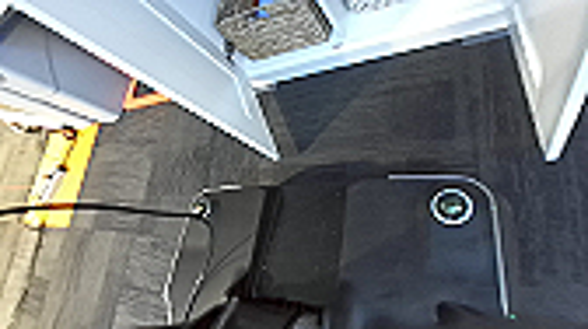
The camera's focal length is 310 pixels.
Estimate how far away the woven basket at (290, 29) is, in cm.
99.1
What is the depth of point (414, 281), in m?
0.462
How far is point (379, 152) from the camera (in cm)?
86.3
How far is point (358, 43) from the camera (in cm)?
91.1
